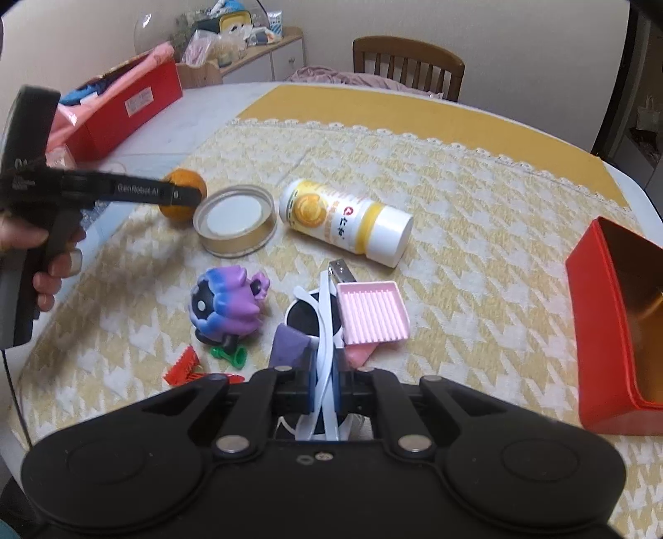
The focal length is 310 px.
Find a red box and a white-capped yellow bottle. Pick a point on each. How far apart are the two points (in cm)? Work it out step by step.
Red box: at (157, 88), depth ≈ 50.3 cm
White-capped yellow bottle: at (360, 225), depth ≈ 22.8 cm
Gap across the image ≈ 54.5 cm
Depth gap = 50.3 - 22.8 = 27.5 cm
Distance = sqrt(gap across the image^2 + depth gap^2) = sqrt(54.5^2 + 27.5^2) = 61.0 cm
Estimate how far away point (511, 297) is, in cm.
22.8
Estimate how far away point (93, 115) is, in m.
0.378
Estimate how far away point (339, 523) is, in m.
0.037
